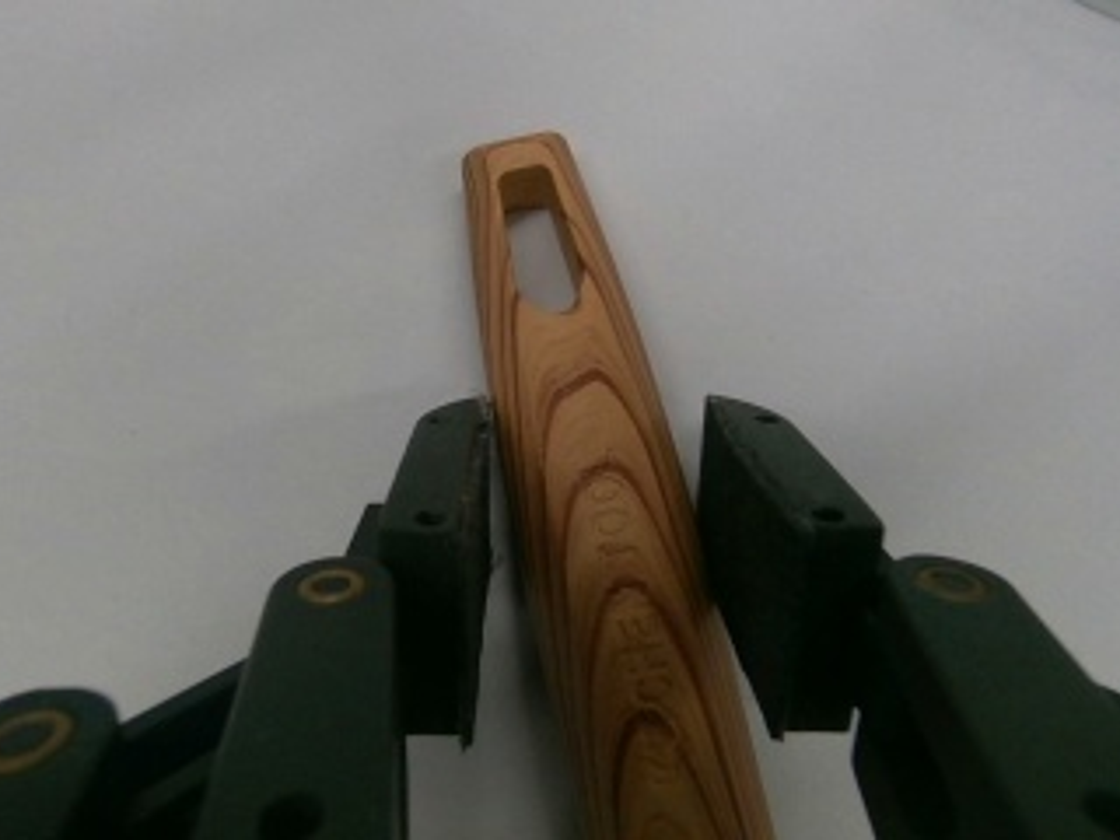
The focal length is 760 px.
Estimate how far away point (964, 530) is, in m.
0.109
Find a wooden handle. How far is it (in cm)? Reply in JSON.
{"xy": [638, 666], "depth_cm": 7.8}
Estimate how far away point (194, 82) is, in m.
0.120
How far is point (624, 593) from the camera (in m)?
0.081
